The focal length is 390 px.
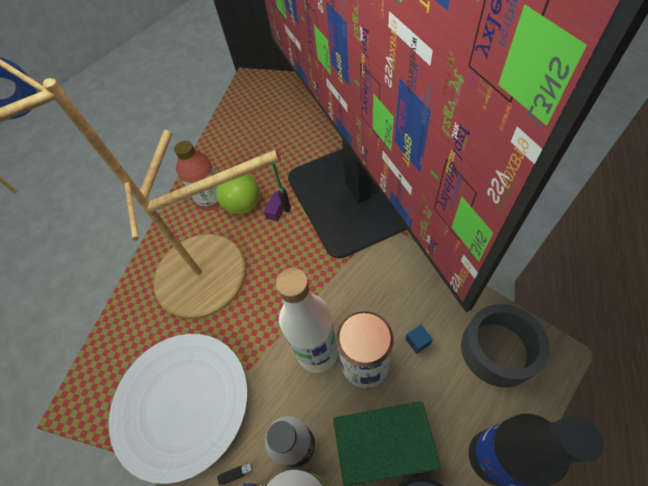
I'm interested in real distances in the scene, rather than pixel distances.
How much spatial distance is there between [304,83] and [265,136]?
0.19 metres

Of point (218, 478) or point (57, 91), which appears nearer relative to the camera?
point (57, 91)

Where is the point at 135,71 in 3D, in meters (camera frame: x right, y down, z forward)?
(-1.201, -1.092, 2.497)

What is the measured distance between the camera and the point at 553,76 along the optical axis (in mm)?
206

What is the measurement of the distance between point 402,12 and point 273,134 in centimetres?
53.8

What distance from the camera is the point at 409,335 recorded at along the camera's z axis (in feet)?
1.78

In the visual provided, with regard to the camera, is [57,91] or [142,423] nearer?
[57,91]

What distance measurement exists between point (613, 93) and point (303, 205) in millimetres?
2110

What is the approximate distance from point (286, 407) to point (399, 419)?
154 mm

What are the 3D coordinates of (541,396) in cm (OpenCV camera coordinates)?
(28.4, 20.0, 51.1)

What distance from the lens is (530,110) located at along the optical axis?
231 millimetres

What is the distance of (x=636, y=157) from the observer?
2.638ft

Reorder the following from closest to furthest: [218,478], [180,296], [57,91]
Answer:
[57,91], [218,478], [180,296]

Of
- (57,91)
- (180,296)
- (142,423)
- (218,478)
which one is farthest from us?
(180,296)

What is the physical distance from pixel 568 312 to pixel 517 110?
0.95 m

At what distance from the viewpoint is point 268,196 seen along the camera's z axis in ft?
2.40

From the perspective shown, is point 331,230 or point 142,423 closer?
point 142,423

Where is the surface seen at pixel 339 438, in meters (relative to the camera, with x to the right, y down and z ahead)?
(0.019, 0.237, 0.475)

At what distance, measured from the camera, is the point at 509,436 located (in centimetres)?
36.0

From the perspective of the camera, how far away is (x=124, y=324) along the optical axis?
0.62 m

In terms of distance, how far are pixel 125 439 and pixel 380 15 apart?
580 mm

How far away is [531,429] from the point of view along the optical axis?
34.0 cm

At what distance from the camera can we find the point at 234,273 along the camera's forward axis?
2.087ft
